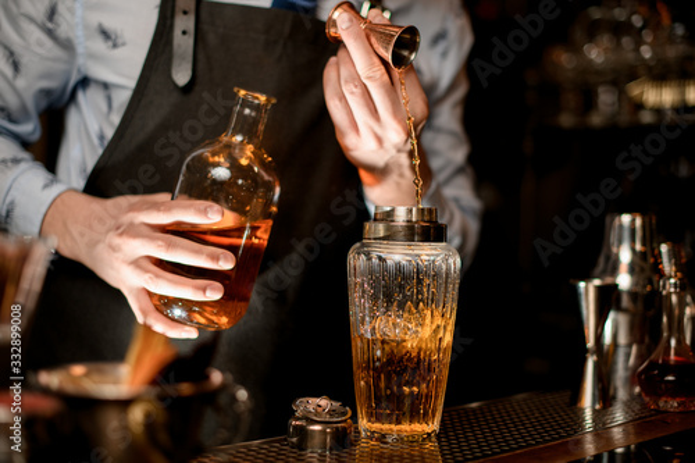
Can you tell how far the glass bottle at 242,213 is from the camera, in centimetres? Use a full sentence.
The camera is separated from the glass bottle at 242,213 by 105.8 cm.
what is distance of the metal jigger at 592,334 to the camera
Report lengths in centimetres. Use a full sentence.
From where the picture was taken, the metal jigger at 592,334 is about 112.8 cm away.
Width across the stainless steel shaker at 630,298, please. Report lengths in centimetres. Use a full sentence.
The breadth of the stainless steel shaker at 630,298 is about 7.3 cm.
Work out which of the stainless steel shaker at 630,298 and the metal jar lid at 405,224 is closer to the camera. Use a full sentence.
Weighing the stainless steel shaker at 630,298 against the metal jar lid at 405,224 for camera distance, the nearer is the metal jar lid.
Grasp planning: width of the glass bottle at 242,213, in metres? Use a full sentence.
The width of the glass bottle at 242,213 is 0.097 m.
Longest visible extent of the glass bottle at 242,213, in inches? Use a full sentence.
The actual length of the glass bottle at 242,213 is close to 9.0 in.
